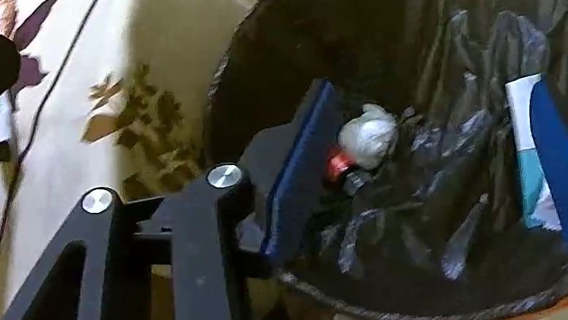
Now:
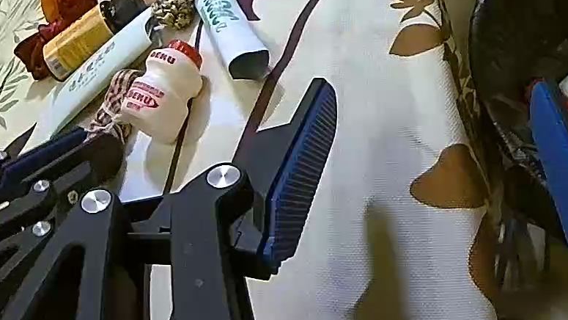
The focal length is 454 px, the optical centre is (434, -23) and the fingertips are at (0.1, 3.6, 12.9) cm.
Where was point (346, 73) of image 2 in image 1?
[56, 158]
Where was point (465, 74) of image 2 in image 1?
[174, 148]
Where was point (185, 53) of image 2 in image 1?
out of view
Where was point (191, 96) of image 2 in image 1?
out of view
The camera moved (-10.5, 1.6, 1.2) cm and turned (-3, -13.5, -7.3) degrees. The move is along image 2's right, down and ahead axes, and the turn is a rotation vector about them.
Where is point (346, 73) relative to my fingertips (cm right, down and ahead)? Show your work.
In image 1: (56, 158)
Lens distortion: too large to triangulate
Depth by eye ≈ 16.1 cm
Right of the camera = (x − centre x) × depth ÷ focal length = (346 − 434) × 16.1 ÷ 454 = -3.1 cm
Down from the camera = (y − centre y) × depth ÷ focal length = (73 − (-23)) × 16.1 ÷ 454 = 3.4 cm
From the fingertips = (right, down, depth) − fingertips = (-3.1, 3.4, 16.1) − (0.1, 3.6, 12.9) = (-3.2, -0.2, 3.2) cm
Between the fingers? no
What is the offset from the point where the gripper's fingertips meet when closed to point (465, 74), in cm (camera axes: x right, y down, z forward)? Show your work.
In image 1: (174, 148)
Lens distortion: too large to triangulate
Depth by eye ≈ 19.8 cm
Right of the camera = (x − centre x) × depth ÷ focal length = (465 − 434) × 19.8 ÷ 454 = 1.4 cm
Down from the camera = (y − centre y) × depth ÷ focal length = (74 − (-23)) × 19.8 ÷ 454 = 4.2 cm
From the fingertips = (right, down, depth) − fingertips = (1.4, 4.2, 19.8) − (0.1, 3.6, 12.9) = (1.3, 0.6, 6.9) cm
Between the fingers? no
